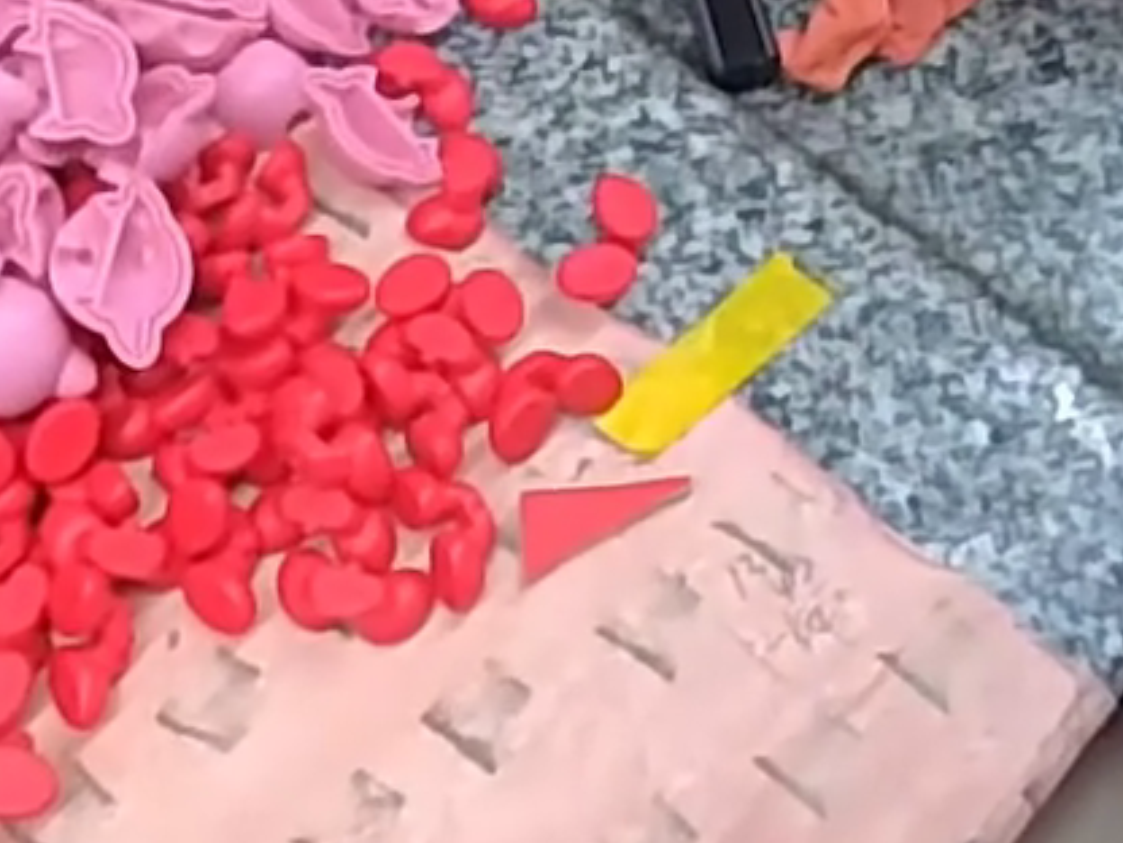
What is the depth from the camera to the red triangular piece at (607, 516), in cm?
37.1
